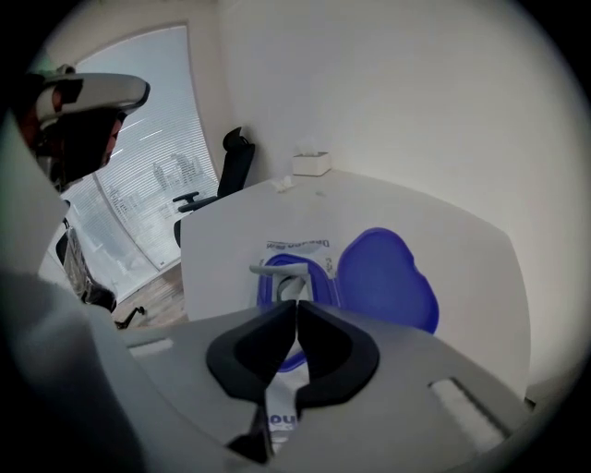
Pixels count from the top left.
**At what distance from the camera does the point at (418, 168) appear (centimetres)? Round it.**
30

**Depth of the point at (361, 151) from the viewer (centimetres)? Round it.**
41

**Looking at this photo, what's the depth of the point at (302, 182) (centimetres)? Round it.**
45

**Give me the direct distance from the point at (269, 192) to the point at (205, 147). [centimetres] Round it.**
117

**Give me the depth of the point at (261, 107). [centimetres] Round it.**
64

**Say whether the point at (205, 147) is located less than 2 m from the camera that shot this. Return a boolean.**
True

